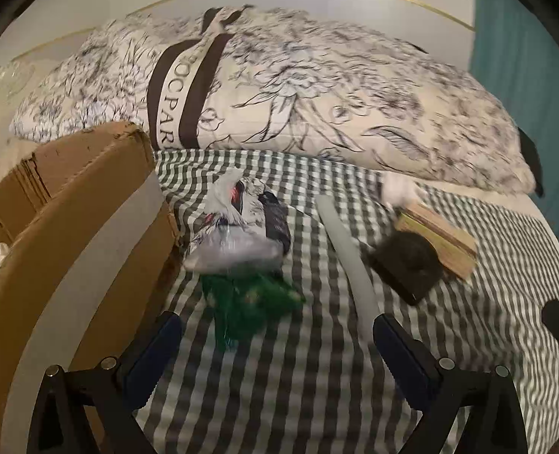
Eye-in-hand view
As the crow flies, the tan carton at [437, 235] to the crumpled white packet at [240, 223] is 19.8 centimeters.
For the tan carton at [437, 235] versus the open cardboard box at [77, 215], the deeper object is the tan carton.
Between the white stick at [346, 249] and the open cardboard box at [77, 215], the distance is 23.5 centimeters.
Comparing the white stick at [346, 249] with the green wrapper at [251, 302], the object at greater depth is the white stick.
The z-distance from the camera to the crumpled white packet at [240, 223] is 17.8 centimeters.
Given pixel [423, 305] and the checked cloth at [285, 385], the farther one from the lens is pixel [423, 305].
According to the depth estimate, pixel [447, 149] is 34.1 centimeters from the camera.
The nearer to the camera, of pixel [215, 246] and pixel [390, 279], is pixel [215, 246].
